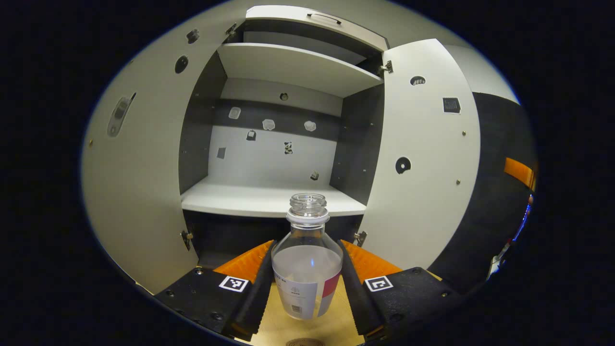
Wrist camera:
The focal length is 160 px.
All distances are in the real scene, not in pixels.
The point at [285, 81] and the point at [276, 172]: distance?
40.2 centimetres

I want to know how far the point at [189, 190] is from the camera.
30.1 centimetres

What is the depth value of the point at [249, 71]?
38.3 centimetres

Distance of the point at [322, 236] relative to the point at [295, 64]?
48.3 centimetres

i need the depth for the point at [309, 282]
8.8 centimetres

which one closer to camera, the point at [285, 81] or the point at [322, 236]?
The point at [322, 236]

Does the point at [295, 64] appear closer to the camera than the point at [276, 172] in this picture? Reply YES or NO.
YES

